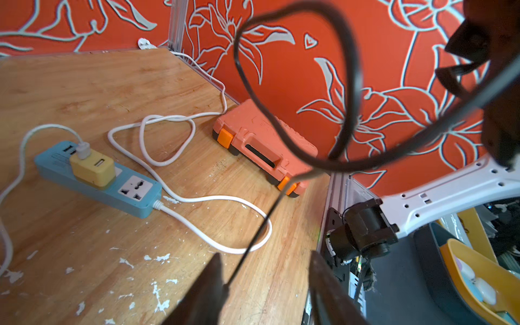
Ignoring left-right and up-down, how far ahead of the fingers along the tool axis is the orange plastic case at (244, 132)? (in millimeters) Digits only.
367
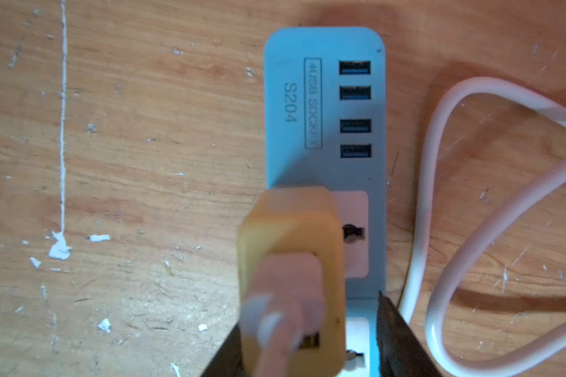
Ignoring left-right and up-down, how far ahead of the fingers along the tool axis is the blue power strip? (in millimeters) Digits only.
47
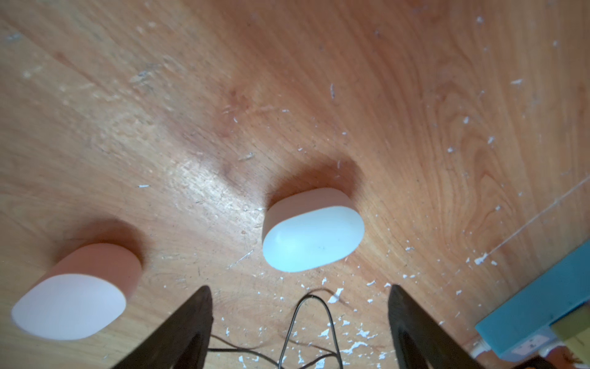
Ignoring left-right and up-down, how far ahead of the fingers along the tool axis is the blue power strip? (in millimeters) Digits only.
71
